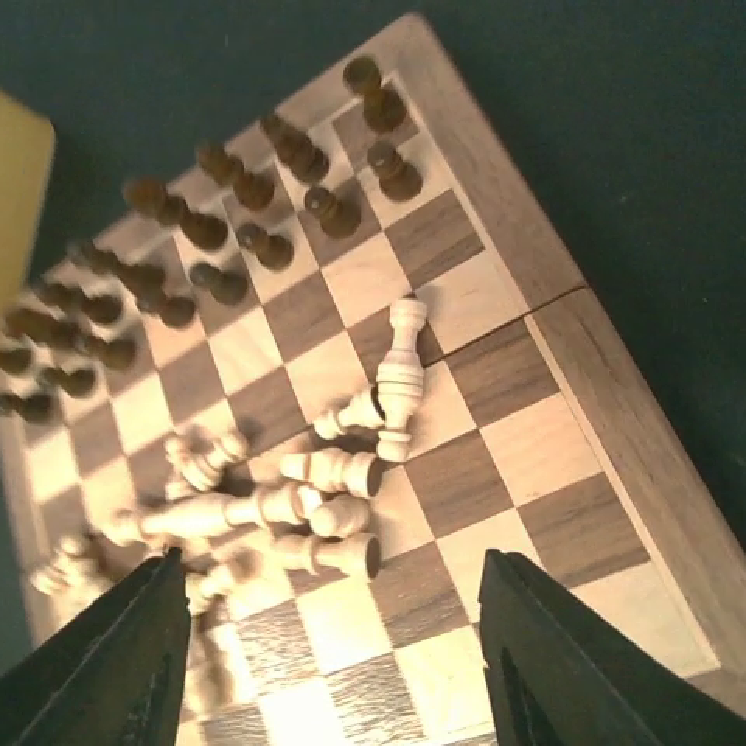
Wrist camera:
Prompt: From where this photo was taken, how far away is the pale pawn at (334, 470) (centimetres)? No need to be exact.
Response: ~22 centimetres

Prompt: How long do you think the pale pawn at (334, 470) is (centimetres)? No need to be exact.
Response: ~4 centimetres

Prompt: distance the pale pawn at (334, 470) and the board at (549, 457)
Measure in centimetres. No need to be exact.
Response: ~7 centimetres

